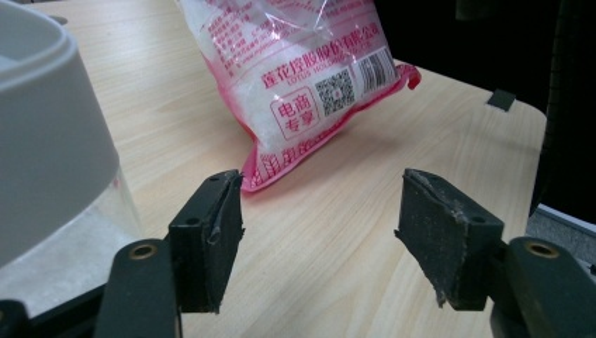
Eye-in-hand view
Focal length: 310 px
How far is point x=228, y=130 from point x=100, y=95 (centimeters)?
roughly 10.9 centimetres

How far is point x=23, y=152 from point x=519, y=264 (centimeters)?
roughly 10.1 centimetres

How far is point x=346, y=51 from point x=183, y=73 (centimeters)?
roughly 16.3 centimetres

